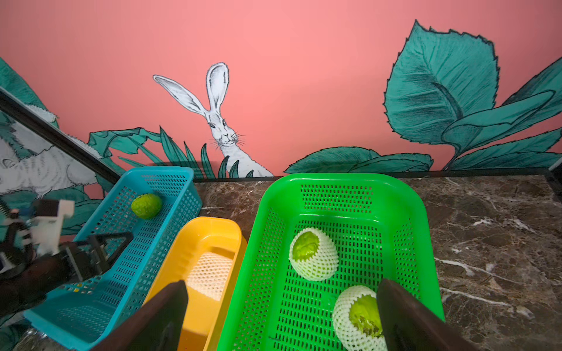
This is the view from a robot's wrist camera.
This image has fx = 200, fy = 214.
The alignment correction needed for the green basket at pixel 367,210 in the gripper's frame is 17 cm right and 13 cm down.
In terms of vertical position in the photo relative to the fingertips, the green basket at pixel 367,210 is further up.
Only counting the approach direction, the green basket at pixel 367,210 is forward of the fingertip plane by 26 cm.
